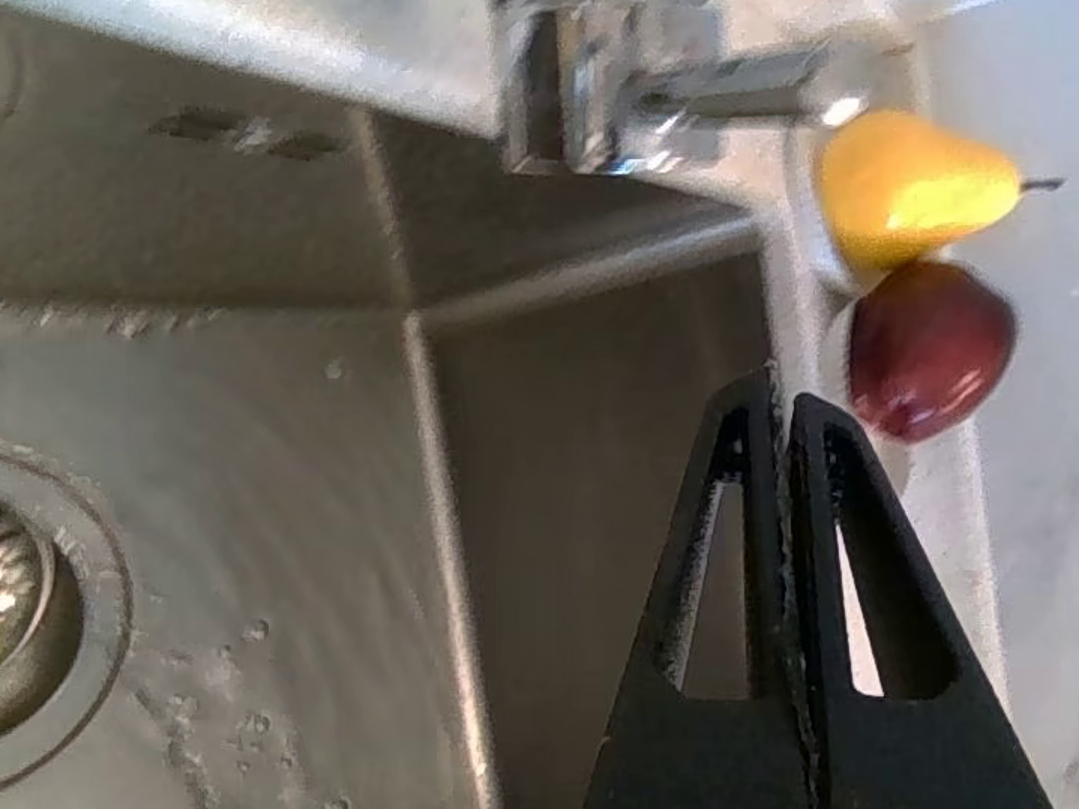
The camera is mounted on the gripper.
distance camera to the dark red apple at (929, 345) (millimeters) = 472
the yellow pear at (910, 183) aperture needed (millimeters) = 87
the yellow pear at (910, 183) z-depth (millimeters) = 480
